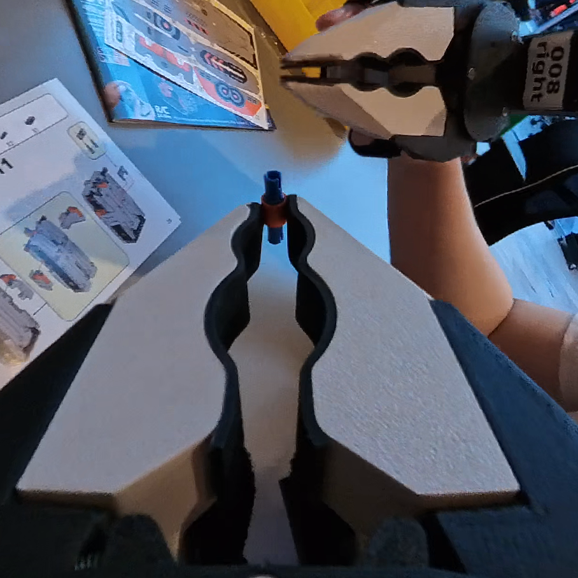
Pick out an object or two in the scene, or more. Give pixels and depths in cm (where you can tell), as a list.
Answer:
- leaflet (183, 50): 43.0 cm
- orange collar (271, 216)

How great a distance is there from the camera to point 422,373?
82 mm

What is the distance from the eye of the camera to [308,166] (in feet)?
1.70

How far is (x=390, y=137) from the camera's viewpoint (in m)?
0.25

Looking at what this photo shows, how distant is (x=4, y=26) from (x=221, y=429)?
1.156 feet

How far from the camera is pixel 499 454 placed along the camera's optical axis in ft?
0.23

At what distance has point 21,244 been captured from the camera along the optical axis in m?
0.28

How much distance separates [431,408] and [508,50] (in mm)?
275

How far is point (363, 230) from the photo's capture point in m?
0.56

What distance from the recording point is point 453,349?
0.285 ft

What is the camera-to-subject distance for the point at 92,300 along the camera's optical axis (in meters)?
0.30

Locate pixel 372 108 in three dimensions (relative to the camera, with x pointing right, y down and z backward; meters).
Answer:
(0.039, -0.085, -0.235)

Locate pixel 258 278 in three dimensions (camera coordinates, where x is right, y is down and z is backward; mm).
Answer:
(-26, -10, -416)
